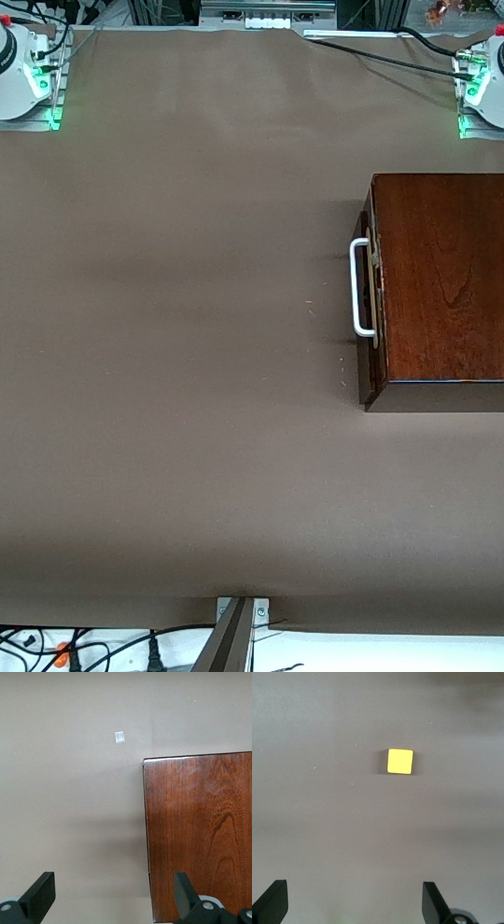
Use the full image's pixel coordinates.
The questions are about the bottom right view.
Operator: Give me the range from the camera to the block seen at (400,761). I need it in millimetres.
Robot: About 488 millimetres from the camera.
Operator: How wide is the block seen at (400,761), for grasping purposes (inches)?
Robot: Probably around 2.1 inches.
